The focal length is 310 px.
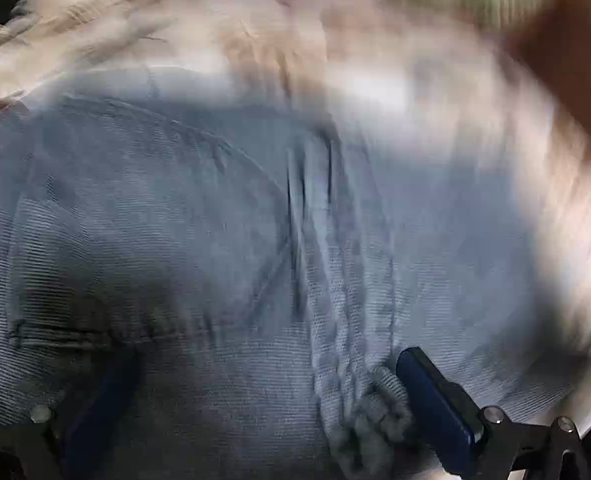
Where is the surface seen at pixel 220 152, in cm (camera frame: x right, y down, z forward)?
(-3.7, -4.5, 14.8)

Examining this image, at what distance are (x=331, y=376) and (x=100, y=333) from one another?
0.09 m

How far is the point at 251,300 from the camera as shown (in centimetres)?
11.3

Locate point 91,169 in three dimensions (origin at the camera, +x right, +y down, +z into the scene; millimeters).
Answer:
(-96, -36, 120)

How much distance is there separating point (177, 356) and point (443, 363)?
0.11 meters

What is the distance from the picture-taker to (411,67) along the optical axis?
0.861 ft

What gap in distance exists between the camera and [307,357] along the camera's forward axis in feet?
0.35

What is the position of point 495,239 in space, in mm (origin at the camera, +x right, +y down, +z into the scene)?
(133, -3, 172)

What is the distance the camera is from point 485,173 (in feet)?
0.62

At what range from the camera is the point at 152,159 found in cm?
13.3

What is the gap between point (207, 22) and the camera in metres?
0.26

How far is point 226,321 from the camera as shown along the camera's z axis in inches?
4.20

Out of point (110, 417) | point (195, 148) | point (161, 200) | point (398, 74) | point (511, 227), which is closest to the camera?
point (110, 417)

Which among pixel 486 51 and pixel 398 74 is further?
pixel 486 51

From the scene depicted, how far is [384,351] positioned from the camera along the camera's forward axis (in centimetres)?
11.3

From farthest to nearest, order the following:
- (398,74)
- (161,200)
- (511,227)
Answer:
(398,74)
(511,227)
(161,200)

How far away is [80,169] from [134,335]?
0.283ft

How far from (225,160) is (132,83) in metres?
0.11

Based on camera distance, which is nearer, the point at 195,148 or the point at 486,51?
the point at 195,148

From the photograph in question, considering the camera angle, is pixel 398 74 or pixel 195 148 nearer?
pixel 195 148

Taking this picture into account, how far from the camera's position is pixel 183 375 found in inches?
3.64

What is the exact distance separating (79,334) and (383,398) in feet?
0.38

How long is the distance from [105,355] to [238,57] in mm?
228
